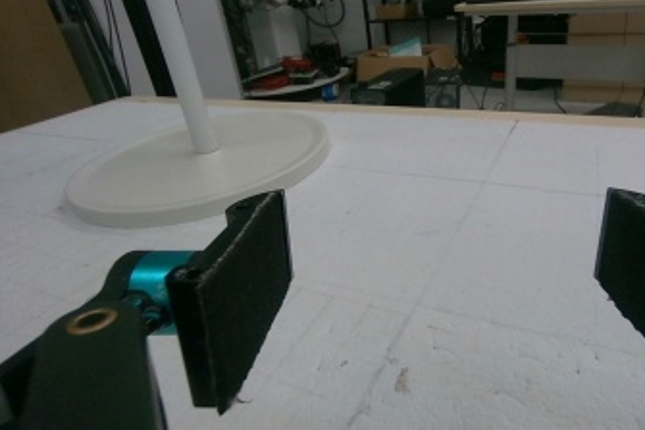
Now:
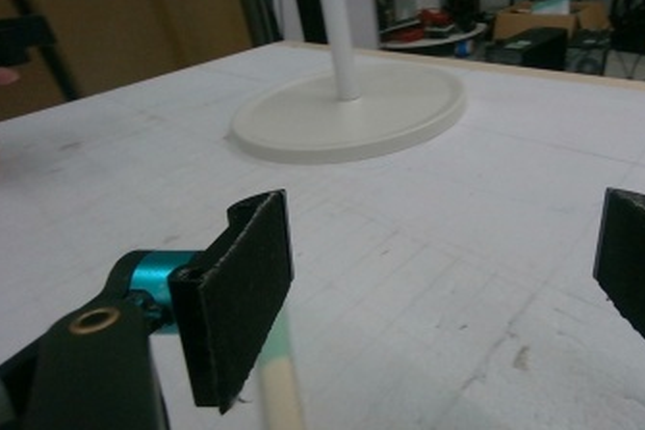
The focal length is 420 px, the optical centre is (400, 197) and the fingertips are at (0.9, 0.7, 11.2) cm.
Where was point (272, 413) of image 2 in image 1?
out of view
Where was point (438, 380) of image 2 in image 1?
[323, 424]
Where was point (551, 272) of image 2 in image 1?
[422, 293]
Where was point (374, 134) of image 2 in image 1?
[237, 184]
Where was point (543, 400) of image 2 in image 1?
[425, 415]
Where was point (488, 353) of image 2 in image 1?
[370, 384]
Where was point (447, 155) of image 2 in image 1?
[315, 196]
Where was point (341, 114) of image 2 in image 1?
[200, 168]
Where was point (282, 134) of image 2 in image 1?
[130, 196]
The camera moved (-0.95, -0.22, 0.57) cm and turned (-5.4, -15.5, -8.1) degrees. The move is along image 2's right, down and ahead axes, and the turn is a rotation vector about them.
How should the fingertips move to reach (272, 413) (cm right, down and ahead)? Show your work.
Same point in image 1: out of view, so can't triangulate
Depth by eye ≈ 14.3 cm
Right of the camera = (x − centre x) × depth / focal length = (272 − 400) × 14.3 / 420 = -4.4 cm
Down from the camera = (y − centre y) × depth / focal length = (413 − 197) × 14.3 / 420 = 7.4 cm
Offset = (right, down, depth) − fingertips = (-4.4, 7.4, 14.3) − (0.9, 0.7, 11.2) = (-5.3, 6.7, 3.1) cm
Between the fingers? no
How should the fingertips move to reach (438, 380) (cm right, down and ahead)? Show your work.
Same point in image 1: (323, 424)
Lens distortion: small
Without the rotation = (323, 424) rotated by (5.4, 15.5, 8.1) degrees = (412, 367)
Disparity in x = 412 − 438 = -26 px
Pixels from centre = 412 − 400 = 12 px
Depth = (focal length × move right − pixels from centre × move ahead) / disparity = (420 × (-0.95) − 12 × 0.57) / (-26) = (-399 − 6.84) / (-26) = -405.84 / (-26) = 15.6 cm
Right of the camera = (x − centre x) × depth / focal length = (438 − 400) × 15.6 / 420 = 1.4 cm
Down from the camera = (y − centre y) × depth / focal length = (380 − 197) × 15.6 / 420 = 6.8 cm
Offset = (right, down, depth) − fingertips = (1.4, 6.8, 15.6) − (0.9, 0.7, 11.2) = (0.5, 6.1, 4.4) cm
Between the fingers? no
